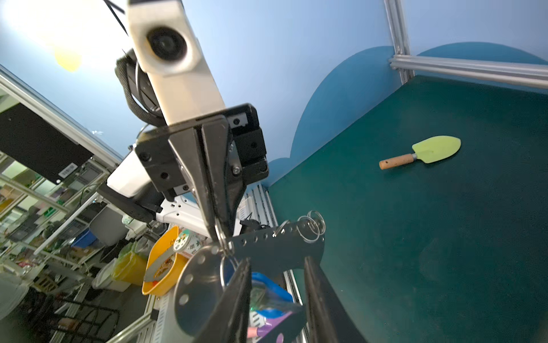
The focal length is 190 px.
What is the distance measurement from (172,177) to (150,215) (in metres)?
0.320

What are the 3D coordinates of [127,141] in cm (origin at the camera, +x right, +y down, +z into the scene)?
(-48.8, -4.7, 63.2)

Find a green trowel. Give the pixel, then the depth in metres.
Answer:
(435, 147), 0.501 metres

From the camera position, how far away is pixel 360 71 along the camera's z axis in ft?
2.373

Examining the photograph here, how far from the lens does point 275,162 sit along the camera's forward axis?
80.7 centimetres

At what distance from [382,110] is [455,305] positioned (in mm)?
564

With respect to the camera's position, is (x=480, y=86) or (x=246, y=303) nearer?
(x=246, y=303)

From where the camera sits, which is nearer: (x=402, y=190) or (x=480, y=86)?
(x=402, y=190)

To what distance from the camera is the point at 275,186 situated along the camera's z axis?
776mm

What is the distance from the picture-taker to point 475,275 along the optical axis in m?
0.325

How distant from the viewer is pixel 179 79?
12.8 centimetres

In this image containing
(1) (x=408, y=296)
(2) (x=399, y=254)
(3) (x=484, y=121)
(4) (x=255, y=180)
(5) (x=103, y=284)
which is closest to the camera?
(4) (x=255, y=180)

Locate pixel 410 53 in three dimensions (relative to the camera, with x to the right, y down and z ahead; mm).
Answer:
(496, -355, 712)

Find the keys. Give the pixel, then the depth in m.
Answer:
(227, 247), 0.105 m

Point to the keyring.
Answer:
(321, 223)

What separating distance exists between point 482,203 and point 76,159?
1.155m

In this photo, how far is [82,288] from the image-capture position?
8.183ft

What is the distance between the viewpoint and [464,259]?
13.58 inches

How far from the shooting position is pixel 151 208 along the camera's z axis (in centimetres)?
40.4

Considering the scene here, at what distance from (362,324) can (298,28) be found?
0.728 m
